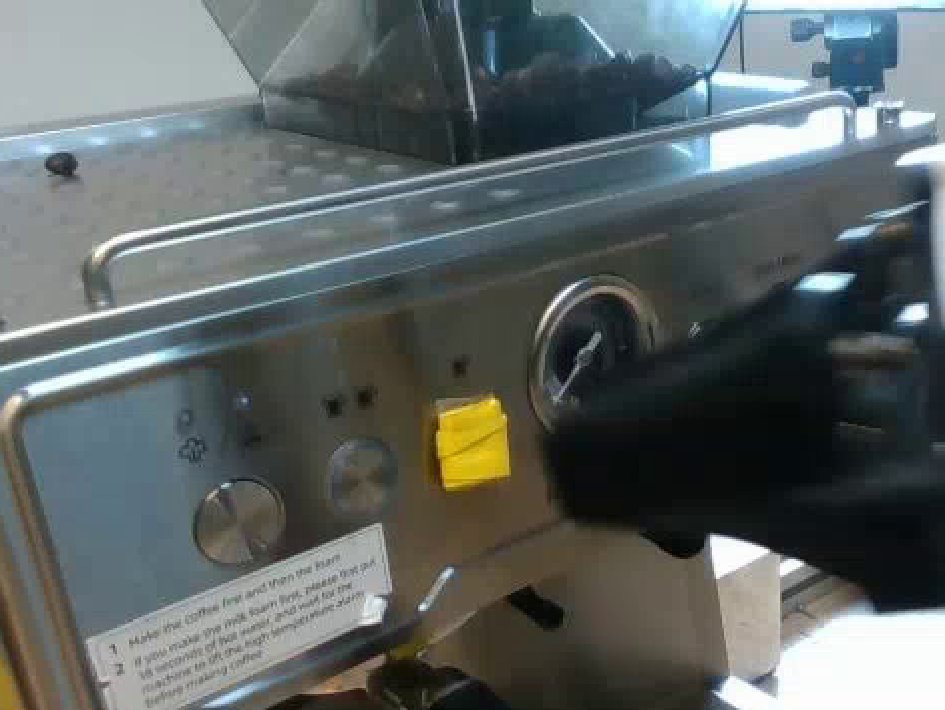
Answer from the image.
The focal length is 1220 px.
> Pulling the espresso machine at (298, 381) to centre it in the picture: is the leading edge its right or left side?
right
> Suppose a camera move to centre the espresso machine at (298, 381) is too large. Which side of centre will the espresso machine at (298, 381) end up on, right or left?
right
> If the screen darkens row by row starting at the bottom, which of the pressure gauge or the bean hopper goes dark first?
the pressure gauge
